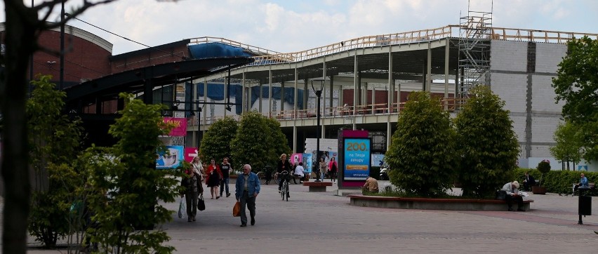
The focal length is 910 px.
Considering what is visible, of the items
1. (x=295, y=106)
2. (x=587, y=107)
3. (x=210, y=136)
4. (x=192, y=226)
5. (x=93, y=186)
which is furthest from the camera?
(x=295, y=106)

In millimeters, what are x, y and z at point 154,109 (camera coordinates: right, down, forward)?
(-1948, -231, 12234)

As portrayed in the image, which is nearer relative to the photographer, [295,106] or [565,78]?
[565,78]

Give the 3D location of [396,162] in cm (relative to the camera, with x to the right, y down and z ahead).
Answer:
(314, 114, 2941)

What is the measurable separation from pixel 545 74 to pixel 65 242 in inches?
1888

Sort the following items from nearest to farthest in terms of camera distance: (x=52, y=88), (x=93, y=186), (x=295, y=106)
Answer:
(x=93, y=186) → (x=52, y=88) → (x=295, y=106)

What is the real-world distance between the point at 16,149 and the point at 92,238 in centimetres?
675

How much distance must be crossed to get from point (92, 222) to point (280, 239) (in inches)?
231

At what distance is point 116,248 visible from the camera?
38.7 feet

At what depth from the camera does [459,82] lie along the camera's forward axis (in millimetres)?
60938

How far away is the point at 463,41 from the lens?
56625mm

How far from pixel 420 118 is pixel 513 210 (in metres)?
4.23

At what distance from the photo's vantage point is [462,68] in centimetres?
5981

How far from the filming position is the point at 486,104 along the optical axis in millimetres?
30031

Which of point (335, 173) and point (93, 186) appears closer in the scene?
point (93, 186)

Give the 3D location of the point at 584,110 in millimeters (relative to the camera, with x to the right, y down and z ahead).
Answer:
(16963, -981, 54125)

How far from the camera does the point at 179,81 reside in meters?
24.2

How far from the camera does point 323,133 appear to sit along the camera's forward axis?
69.3 m

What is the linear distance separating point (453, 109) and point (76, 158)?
46.4m

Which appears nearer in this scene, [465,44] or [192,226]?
[192,226]

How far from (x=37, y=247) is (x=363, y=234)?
22.1 ft

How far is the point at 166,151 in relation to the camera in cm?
1250

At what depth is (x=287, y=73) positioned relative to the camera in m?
79.8
